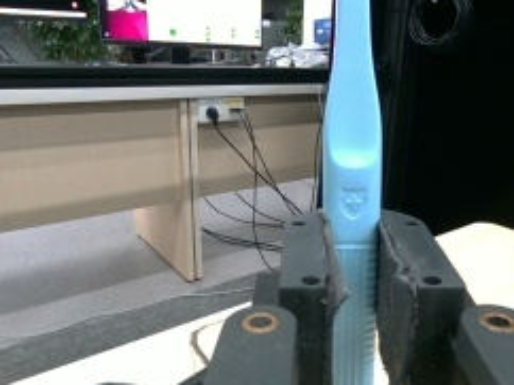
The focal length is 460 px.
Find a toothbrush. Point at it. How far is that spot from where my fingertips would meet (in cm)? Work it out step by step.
Where the fingertips would meet: at (353, 247), depth ≈ 11.4 cm
Toothbrush: at (353, 147), depth ≈ 9.5 cm
Forward = object depth - fingertip depth = 9.5 - 11.4 = -1.9 cm
Right of the fingertips ≈ -0.2 cm
Down from the fingertips ≈ -2.2 cm
Straight-line distance = √(forward² + right² + down²) = √((-1.9)² + (-0.2)² + (-2.2)²) = 2.9 cm
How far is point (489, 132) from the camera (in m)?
1.186
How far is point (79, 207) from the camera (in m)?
1.341
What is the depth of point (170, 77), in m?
0.918
